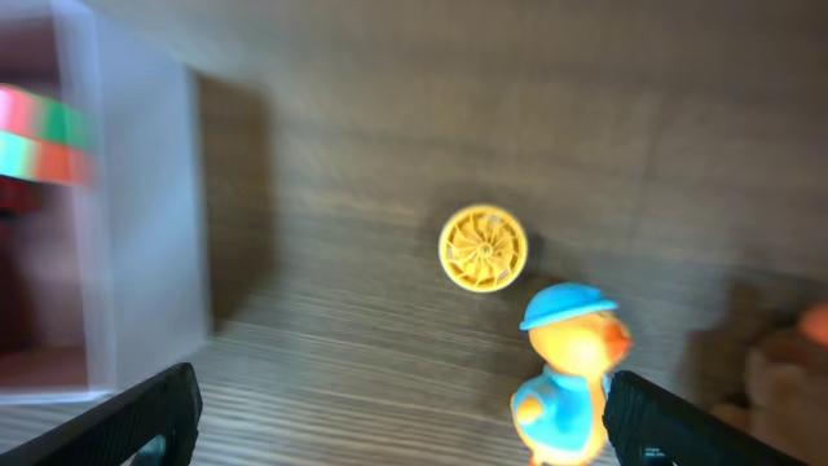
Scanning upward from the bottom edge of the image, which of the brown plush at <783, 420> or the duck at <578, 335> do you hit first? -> The brown plush.
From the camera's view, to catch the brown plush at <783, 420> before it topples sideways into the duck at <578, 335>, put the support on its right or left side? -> Left.
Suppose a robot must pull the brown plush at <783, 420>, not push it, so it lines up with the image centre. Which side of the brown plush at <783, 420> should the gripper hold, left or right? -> Left.
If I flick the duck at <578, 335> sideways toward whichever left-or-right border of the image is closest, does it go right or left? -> Right.
